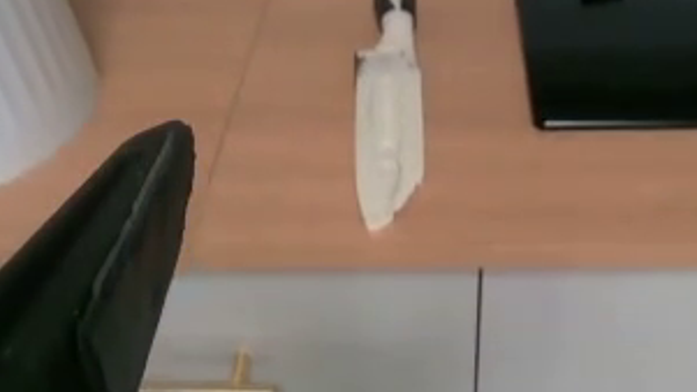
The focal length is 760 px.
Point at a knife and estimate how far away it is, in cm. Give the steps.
Location: (387, 70)
Edges: (357, 96), (420, 96)
Apparent size = 420 - 357 = 63 px
Real size: about 4.0 cm
Depth = focal length * real size / apparent size = 760 * 4.0 / 63 = 48.3 cm
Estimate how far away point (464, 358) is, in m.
0.525
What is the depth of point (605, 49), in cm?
52.7
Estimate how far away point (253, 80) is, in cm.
51.5
